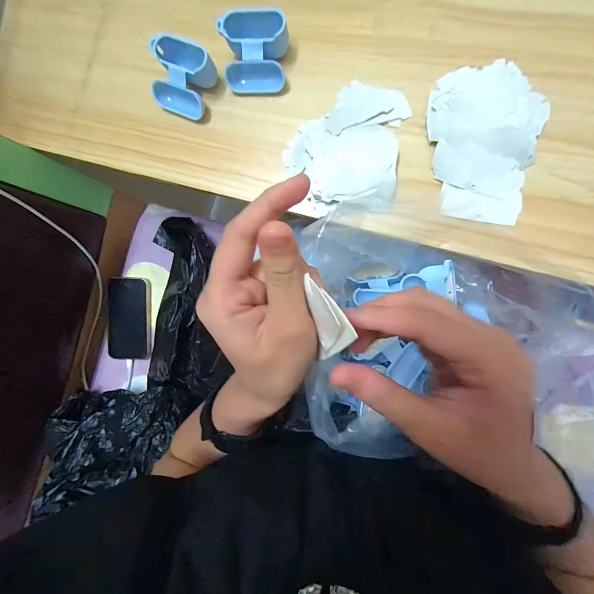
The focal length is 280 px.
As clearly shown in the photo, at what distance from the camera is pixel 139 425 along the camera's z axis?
43.9 centimetres

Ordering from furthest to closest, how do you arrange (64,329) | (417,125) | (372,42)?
(64,329), (372,42), (417,125)

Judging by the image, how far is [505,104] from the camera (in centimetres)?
24.6

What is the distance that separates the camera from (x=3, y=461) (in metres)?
0.37

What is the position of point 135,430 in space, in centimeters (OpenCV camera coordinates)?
(-25.3, 21.0, 43.7)

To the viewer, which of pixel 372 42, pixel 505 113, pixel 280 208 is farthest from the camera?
pixel 372 42

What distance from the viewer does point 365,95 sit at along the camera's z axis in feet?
0.93

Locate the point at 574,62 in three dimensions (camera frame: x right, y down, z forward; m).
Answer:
(0.277, -0.234, 0.277)

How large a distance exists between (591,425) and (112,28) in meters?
0.86

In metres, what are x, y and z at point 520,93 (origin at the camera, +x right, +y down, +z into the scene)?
(0.199, -0.181, 0.247)

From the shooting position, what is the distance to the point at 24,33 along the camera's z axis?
1.149ft

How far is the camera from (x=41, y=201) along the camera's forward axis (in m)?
0.36

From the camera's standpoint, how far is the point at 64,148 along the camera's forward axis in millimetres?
357

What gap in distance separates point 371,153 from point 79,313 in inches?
19.90

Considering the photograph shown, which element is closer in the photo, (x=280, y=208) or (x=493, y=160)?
(x=280, y=208)

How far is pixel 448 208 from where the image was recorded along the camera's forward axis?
276 mm

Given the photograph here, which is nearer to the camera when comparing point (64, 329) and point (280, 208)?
point (280, 208)

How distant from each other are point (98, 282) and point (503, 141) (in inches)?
23.34

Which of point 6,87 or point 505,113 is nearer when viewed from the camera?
point 505,113

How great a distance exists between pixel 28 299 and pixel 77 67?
298 mm

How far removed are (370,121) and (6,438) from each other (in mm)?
596

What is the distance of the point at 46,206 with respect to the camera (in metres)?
0.36

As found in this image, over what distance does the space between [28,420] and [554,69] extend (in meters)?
0.78
